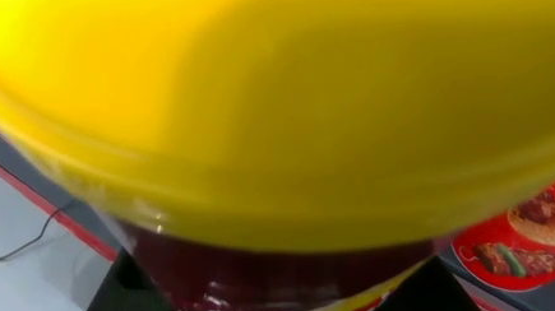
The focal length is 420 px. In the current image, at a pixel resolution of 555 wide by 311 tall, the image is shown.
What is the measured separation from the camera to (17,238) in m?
1.203

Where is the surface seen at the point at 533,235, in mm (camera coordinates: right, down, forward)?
(127, 40, 223)

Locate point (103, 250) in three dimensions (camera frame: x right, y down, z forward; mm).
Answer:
(-482, 265, 1112)

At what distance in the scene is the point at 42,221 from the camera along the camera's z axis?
122.7 centimetres

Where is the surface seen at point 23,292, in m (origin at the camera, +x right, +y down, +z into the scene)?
(-0.745, 0.403, 1.140)

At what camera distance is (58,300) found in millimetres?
1132

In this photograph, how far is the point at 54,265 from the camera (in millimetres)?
1172

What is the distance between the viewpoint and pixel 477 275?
273 mm

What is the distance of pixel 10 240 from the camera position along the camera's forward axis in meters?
1.201

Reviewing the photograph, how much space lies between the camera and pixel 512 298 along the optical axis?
10.80 inches

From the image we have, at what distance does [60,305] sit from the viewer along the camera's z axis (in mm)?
1126

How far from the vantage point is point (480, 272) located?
26.9cm
